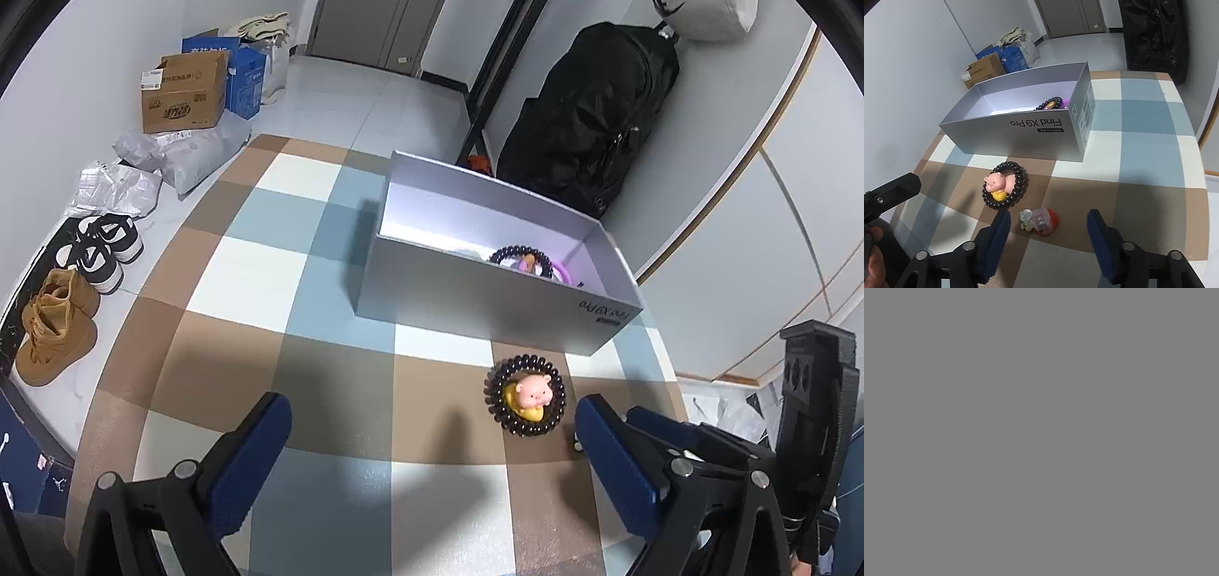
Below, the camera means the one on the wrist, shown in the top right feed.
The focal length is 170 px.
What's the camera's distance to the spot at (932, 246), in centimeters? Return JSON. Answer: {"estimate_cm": 14.7}
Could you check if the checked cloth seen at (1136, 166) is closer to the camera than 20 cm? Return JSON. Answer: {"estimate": true}
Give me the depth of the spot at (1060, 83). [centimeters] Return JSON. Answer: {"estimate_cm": 20.7}
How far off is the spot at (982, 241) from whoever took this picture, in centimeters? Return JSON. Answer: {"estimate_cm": 7.3}
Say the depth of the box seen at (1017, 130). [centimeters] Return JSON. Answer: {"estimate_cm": 15.5}
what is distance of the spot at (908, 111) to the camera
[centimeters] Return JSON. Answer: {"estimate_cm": 79.2}
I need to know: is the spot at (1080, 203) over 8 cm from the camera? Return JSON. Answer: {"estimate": true}
